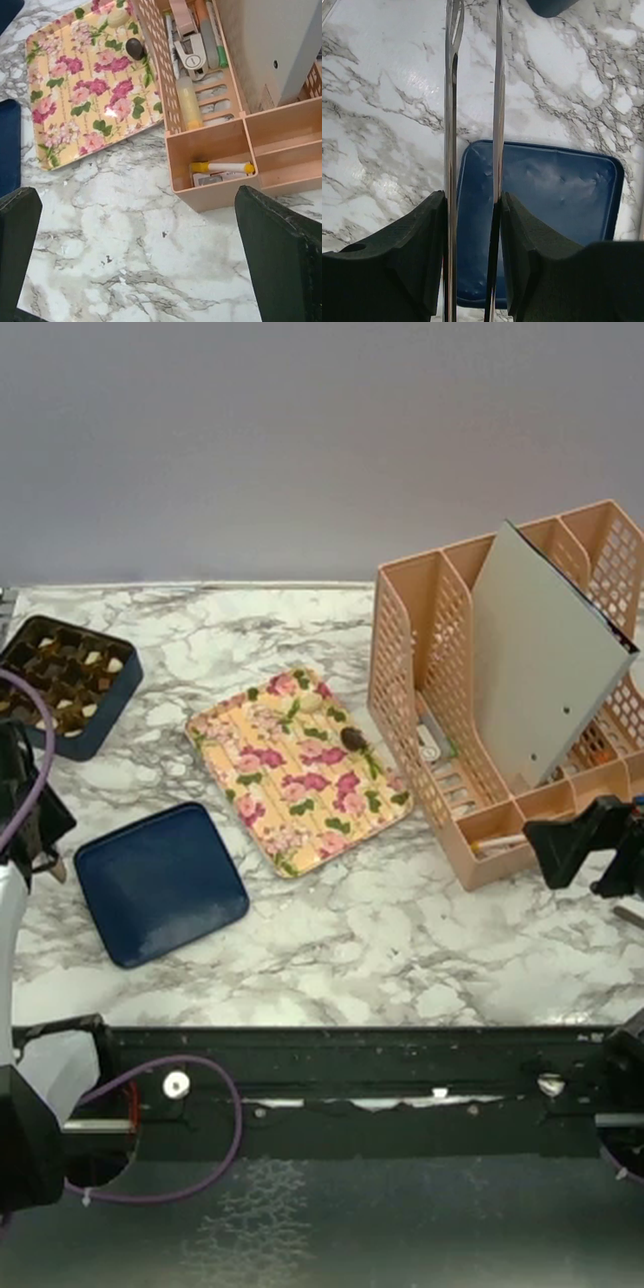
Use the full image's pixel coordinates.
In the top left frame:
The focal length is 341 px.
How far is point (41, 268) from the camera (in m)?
0.46
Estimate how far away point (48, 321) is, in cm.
42.5
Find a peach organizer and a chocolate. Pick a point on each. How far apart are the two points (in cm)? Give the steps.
Peach organizer: at (285, 126), depth: about 36.1 cm
Chocolate: at (135, 47), depth: about 51.8 cm
Difference across the image: about 21.2 cm
Depth difference = 51.8 - 36.1 = 15.7 cm
Total distance = sqrt(difference across the image^2 + depth difference^2) = sqrt(21.2^2 + 15.7^2) = 26.4 cm
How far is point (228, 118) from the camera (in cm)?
44.0
